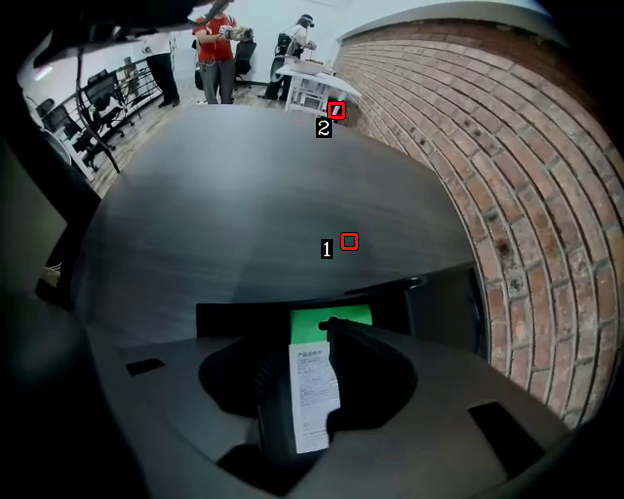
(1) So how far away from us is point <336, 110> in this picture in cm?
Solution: 86.0 centimetres
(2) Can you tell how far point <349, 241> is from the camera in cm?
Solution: 17.4 centimetres
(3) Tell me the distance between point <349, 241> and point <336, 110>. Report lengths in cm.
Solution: 123.6 centimetres
